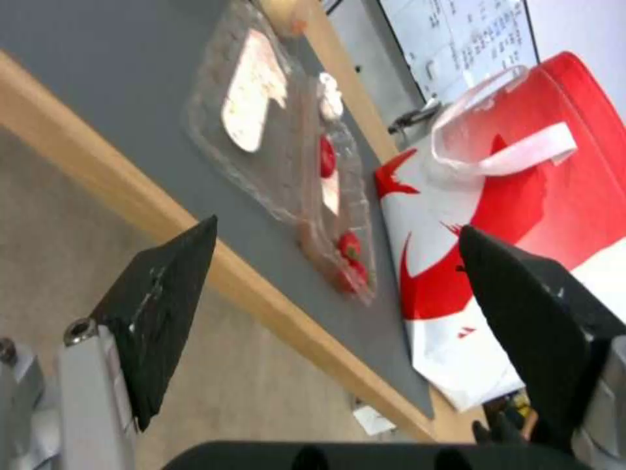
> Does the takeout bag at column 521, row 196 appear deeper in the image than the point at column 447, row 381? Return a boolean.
False
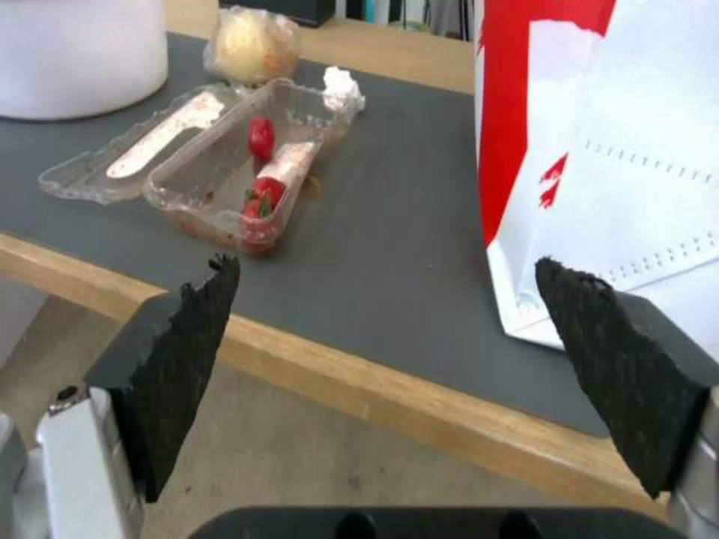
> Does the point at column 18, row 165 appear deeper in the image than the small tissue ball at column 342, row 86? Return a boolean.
False
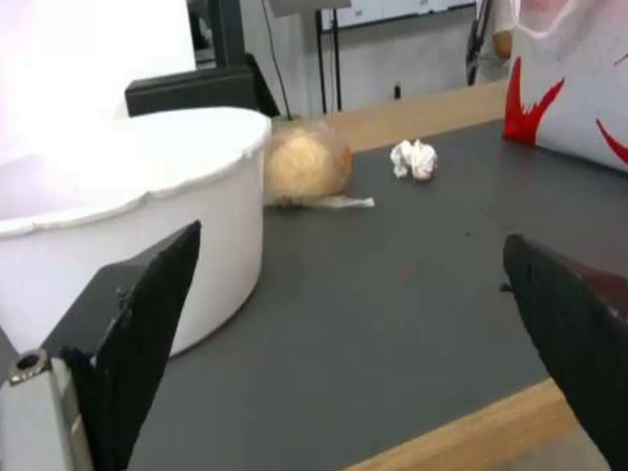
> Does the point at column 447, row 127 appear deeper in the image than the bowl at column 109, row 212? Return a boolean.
True
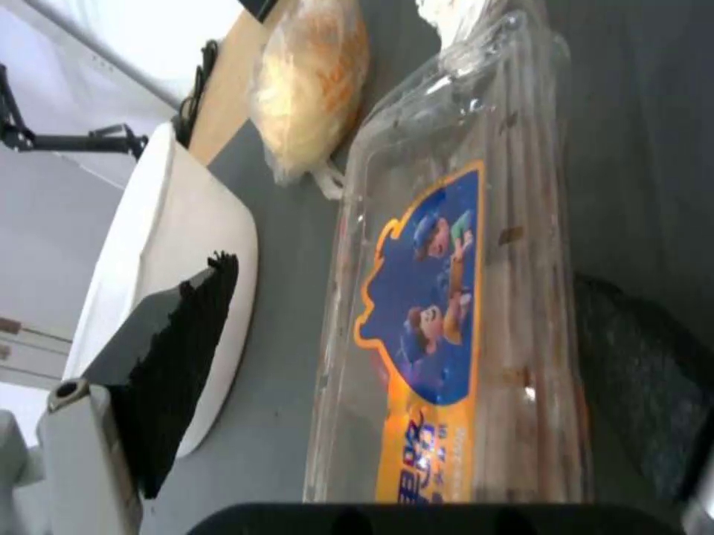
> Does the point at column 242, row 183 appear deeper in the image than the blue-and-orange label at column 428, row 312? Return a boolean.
True
